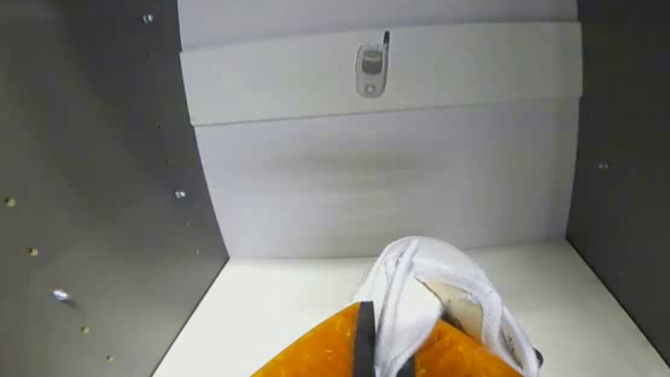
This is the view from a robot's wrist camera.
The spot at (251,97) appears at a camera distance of 31.6 centimetres.
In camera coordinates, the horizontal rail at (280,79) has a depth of 30.7 centimetres.
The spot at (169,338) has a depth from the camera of 26.9 centimetres.
